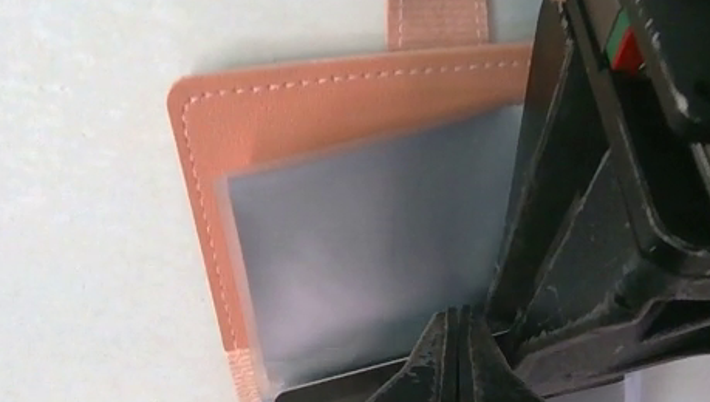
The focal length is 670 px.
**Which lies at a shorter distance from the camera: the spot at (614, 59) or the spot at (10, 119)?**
The spot at (614, 59).

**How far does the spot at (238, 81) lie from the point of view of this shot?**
Approx. 5.1 in.

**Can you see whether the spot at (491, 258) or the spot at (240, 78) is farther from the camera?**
The spot at (491, 258).

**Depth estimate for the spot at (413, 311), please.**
Approx. 6.2 in.

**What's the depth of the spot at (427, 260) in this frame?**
Approx. 6.0 in.

